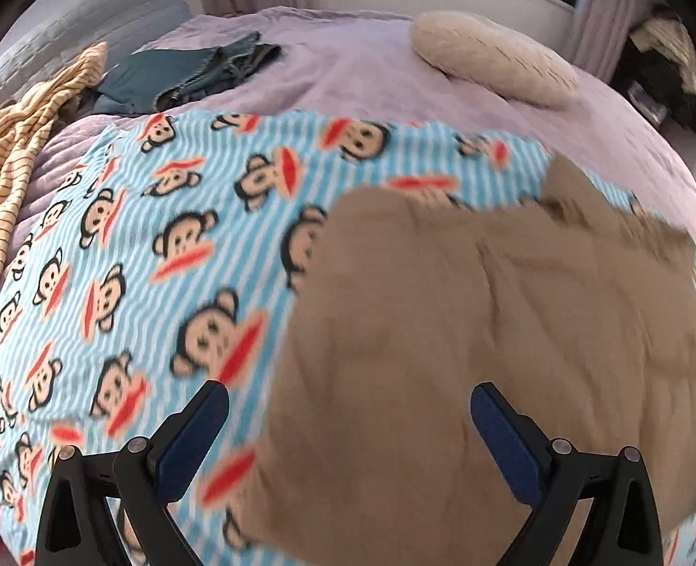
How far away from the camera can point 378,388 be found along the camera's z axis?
0.15 m

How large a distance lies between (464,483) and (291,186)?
0.898 feet

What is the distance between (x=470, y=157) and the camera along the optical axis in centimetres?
27.1

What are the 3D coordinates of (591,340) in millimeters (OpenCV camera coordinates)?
(170, 37, 146)

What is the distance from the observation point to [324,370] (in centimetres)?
16.0

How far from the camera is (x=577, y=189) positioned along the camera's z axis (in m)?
0.18

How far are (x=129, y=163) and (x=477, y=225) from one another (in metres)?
0.42

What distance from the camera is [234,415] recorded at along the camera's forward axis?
0.17 metres

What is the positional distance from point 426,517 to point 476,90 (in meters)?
0.56

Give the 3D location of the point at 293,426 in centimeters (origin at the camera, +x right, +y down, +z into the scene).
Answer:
(-3.1, 8.1, 14.8)

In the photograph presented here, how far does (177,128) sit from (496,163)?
40.3 centimetres

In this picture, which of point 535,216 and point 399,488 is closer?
point 399,488

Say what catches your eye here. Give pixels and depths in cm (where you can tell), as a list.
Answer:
- tan jacket (476, 355): 15.2 cm
- blue striped monkey blanket (124, 270): 23.6 cm
- yellow striped garment (16, 157)
- cream cushion (490, 58)
- lilac bedspread (354, 73): 40.8 cm

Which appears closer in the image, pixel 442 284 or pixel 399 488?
pixel 399 488

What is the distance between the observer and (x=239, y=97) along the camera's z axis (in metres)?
0.39

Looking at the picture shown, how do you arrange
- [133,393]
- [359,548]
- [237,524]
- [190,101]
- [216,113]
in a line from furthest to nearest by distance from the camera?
[190,101] > [216,113] > [133,393] > [237,524] > [359,548]

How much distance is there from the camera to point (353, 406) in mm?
152

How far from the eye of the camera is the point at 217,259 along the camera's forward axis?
23.4 centimetres
